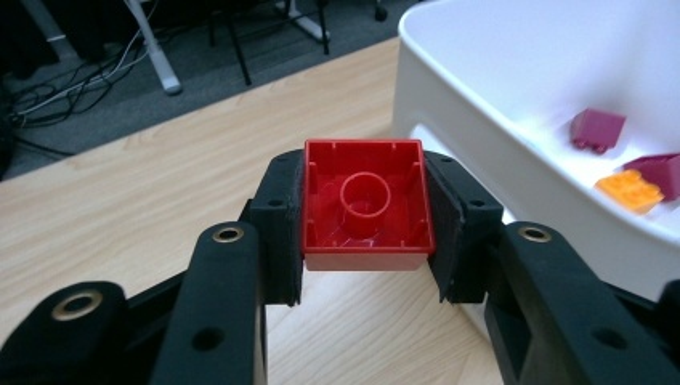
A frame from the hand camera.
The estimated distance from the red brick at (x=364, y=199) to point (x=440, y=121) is 8 centimetres.
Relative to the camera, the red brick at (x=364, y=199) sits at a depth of 11 centimetres.
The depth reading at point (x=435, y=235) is 9 centimetres.
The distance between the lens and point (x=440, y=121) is 17 centimetres.
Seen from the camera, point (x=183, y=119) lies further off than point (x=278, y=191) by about 29 centimetres.
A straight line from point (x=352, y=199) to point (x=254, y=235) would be 4 centimetres long.
